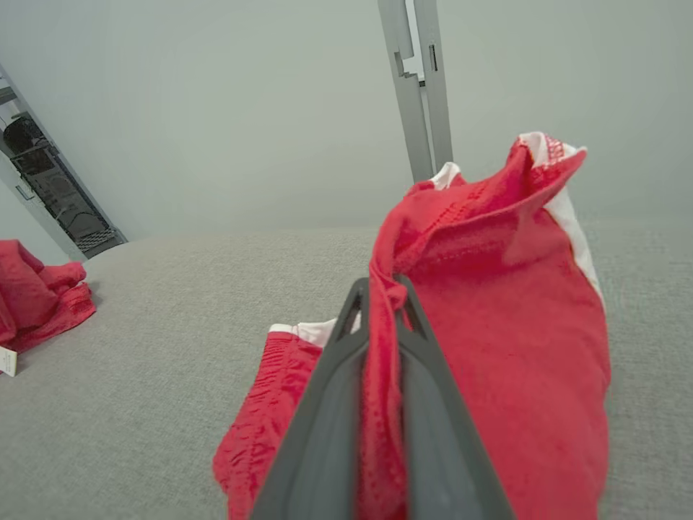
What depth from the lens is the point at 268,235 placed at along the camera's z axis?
1.502 feet

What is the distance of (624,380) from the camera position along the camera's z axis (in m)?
0.181

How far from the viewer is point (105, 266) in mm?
530

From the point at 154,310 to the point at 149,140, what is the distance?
632mm

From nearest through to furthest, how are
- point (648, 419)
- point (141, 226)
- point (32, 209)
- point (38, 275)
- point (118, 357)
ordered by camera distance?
point (648, 419) < point (118, 357) < point (38, 275) < point (32, 209) < point (141, 226)

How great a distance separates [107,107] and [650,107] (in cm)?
104.2

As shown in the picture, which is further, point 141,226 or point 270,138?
point 141,226

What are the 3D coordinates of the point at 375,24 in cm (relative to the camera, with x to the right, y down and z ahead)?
(4.3, -35.0, 52.1)

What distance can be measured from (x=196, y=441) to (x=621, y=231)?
14.28 inches

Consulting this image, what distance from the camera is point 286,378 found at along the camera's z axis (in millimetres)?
197

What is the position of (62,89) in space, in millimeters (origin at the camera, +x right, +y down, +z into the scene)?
(-667, -401, 845)

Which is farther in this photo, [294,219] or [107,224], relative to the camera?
[107,224]

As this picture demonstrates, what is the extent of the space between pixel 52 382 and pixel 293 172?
0.533 m

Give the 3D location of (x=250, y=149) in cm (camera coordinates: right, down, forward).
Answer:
(-19.9, -22.9, 75.0)

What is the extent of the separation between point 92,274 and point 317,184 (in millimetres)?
412

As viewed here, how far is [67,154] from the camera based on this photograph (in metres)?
0.993

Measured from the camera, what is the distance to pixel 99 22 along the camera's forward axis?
695 mm

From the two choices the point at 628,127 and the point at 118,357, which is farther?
the point at 628,127

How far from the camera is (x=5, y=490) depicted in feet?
0.814

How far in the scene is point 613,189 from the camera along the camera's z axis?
0.529 metres

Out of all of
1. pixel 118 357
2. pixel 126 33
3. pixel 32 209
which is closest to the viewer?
pixel 118 357

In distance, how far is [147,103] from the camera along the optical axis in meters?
0.775

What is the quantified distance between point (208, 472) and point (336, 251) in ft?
0.726
